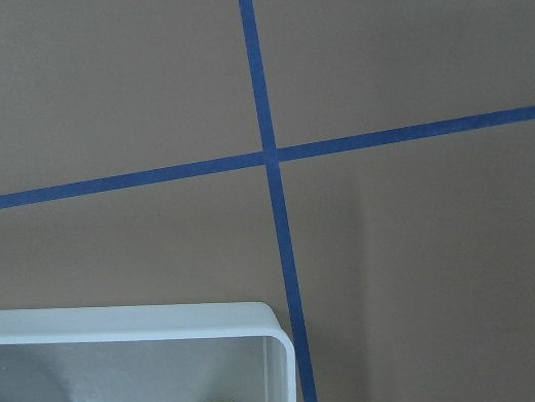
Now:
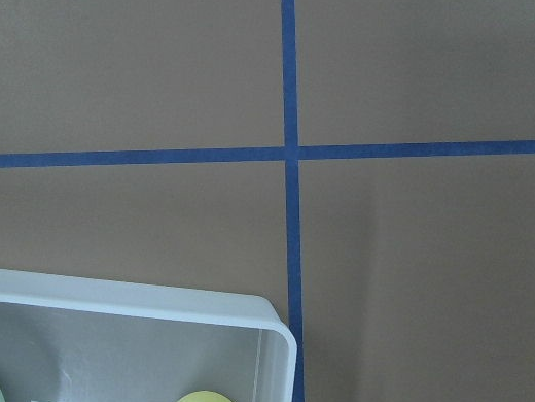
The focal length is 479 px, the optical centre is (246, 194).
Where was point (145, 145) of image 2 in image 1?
[126, 169]
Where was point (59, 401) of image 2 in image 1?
out of view
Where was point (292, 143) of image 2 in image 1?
[270, 147]
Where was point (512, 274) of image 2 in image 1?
[506, 246]
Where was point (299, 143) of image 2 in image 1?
[277, 146]
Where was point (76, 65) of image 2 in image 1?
[48, 100]
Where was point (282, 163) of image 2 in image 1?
[263, 167]
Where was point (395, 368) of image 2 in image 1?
[403, 355]
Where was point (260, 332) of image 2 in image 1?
[263, 338]
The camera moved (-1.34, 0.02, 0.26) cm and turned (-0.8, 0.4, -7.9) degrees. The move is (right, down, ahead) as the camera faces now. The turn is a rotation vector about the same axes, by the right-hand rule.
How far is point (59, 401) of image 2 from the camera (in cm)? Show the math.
Same point in image 1: out of view, so can't triangulate
Depth: about 35.2 cm
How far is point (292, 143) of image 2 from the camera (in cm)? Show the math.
Same point in image 1: (270, 147)
Lens distortion: small
With the camera's turn undone = (270, 147) rotated by (0.8, -0.4, 7.9) degrees = (273, 144)
Parallax in x = 273 - 292 = -19 px
Pixels from centre = 273 - 246 = 27 px
Depth = (focal length * move right - pixels from centre * move ahead) / parallax = (479 * (-1.34) - 27 * 0.26) / (-19) = (-641.86 - 7.02) / (-19) = -648.88 / (-19) = 34.2 cm
